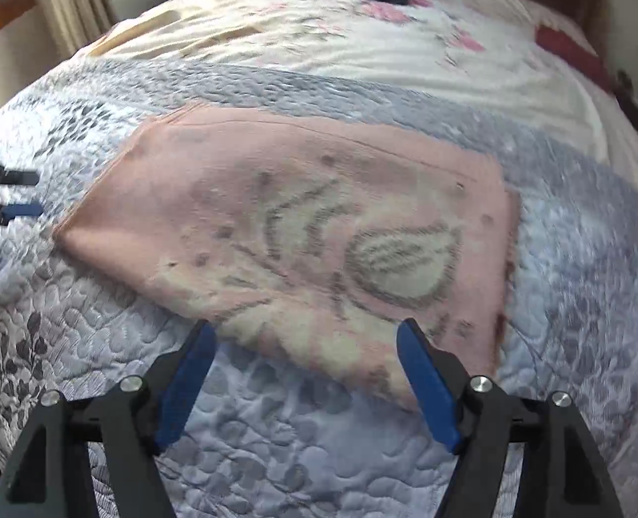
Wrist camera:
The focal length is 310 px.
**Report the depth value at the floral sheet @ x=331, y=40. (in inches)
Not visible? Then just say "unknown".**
21 inches

